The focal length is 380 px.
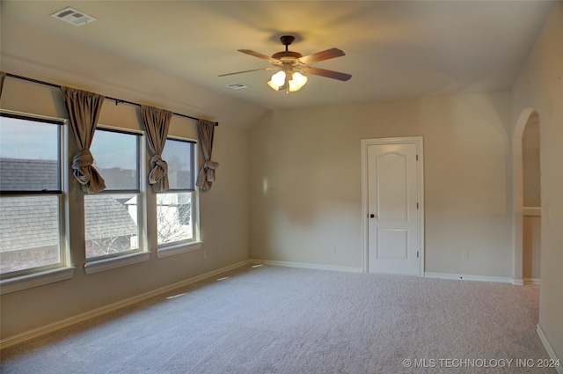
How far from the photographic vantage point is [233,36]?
343 cm

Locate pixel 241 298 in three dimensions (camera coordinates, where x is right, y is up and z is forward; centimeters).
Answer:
(-50, -138, 468)

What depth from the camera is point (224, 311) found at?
422 centimetres

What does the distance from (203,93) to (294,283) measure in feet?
9.79

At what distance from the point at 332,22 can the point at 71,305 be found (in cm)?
370

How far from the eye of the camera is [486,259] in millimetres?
5492

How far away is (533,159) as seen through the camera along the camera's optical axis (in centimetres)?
586

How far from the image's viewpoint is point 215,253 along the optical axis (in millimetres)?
6098

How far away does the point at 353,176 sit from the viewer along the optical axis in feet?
20.4

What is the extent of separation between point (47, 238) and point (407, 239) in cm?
481

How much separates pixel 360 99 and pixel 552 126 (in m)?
3.17

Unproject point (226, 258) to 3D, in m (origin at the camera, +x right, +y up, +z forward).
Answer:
(-0.92, -1.20, 6.35)

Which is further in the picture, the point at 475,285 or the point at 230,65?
the point at 475,285

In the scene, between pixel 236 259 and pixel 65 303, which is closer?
pixel 65 303

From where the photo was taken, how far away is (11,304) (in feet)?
11.0

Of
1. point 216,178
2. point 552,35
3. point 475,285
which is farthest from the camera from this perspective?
point 216,178

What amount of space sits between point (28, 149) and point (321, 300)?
11.6 feet

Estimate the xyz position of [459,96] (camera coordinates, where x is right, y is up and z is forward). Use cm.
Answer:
(265, 135, 561)

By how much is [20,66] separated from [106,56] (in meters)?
0.77

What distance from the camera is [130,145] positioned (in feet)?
15.3

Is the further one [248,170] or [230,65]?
[248,170]

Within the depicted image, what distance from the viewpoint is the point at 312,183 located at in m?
6.51

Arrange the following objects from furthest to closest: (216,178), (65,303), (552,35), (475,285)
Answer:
(216,178)
(475,285)
(65,303)
(552,35)
